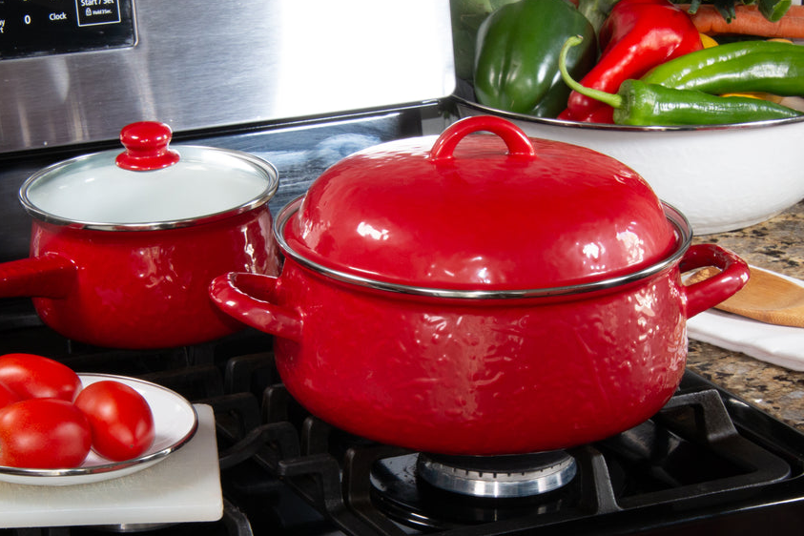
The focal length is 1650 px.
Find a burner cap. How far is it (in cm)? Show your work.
Position in the image: (500, 473)
Edge pixels: (418, 473), (575, 473)
Size in the image = 575 - 418 = 157 px
Physical size: about 9.5 cm
Depth = focal length * physical size / size in the image = 1650 * 9.5 / 157 = 99.8 cm
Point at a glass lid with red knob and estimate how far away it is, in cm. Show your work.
Position in the image: (149, 185)
Edge pixels: (20, 195), (278, 175)
Size in the image = sqrt((278 - 20)^2 + (195 - 175)^2) = 259 px
Physical size: about 18.2 cm
Depth = focal length * physical size / size in the image = 1650 * 18.2 / 259 = 115.9 cm
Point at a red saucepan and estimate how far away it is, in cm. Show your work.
Position in the image: (481, 293)
Edge pixels: (211, 293), (747, 278)
Size in the image = sqrt((747 - 211)^2 + (293 - 278)^2) = 536 px
Physical size: about 30.4 cm
Depth = focal length * physical size / size in the image = 1650 * 30.4 / 536 = 93.6 cm
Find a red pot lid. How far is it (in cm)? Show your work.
Position in the image: (481, 213)
Edge pixels: (281, 213), (683, 218)
Size in the image = sqrt((683 - 281)^2 + (218 - 213)^2) = 402 px
Physical size: about 22.9 cm
Depth = focal length * physical size / size in the image = 1650 * 22.9 / 402 = 94.0 cm
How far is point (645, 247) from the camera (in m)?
0.94
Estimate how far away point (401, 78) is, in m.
1.40
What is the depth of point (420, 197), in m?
0.94
